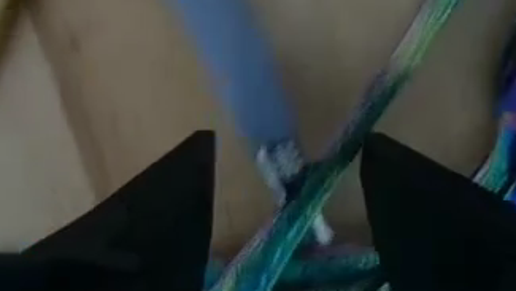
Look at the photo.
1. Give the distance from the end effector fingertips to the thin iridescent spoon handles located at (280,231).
2.1cm
